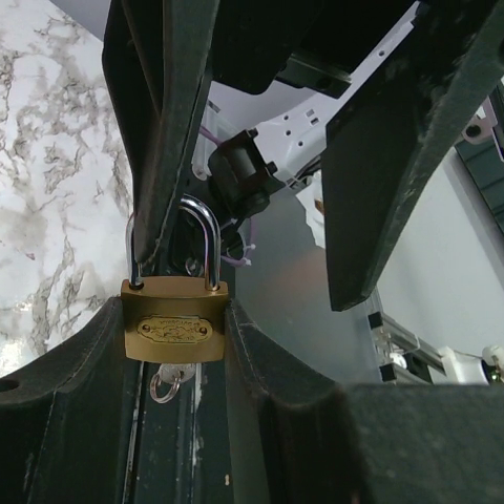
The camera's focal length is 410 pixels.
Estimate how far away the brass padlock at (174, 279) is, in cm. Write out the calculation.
Physical span ≈ 3.3 cm
Edges: (122, 284), (218, 276)
Apparent span = √((218 - 122)² + (284 - 276)²) = 96 px
Distance = focal length × physical span / apparent span = 410 × 3.3 / 96 = 14.1 cm
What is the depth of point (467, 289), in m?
2.239
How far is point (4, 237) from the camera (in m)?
0.375
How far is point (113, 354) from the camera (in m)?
0.109
